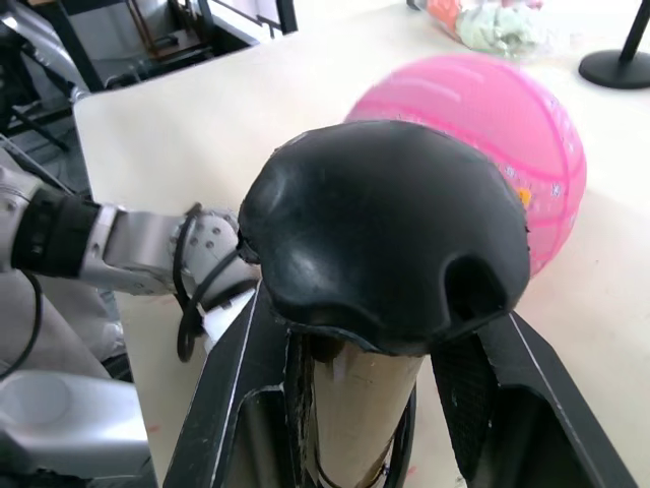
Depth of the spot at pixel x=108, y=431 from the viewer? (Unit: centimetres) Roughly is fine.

40 centimetres

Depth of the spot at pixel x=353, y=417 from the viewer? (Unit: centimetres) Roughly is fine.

8 centimetres

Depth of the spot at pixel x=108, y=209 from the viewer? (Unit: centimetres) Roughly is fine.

28 centimetres

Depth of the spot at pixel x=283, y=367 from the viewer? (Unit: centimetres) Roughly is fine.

6 centimetres

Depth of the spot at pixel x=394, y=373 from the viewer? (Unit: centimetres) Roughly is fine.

7 centimetres

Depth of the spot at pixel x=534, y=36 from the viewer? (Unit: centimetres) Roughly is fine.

56 centimetres

